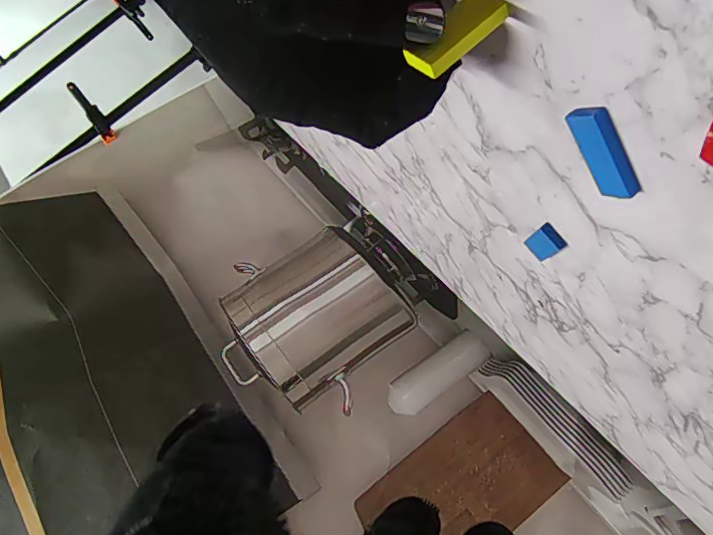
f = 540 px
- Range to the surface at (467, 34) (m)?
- 0.233m
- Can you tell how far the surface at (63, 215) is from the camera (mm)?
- 1135mm
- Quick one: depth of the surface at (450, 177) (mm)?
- 446mm
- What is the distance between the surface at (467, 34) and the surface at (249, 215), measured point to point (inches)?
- 34.1in
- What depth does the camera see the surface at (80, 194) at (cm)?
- 114.5cm
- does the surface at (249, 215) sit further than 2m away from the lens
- No
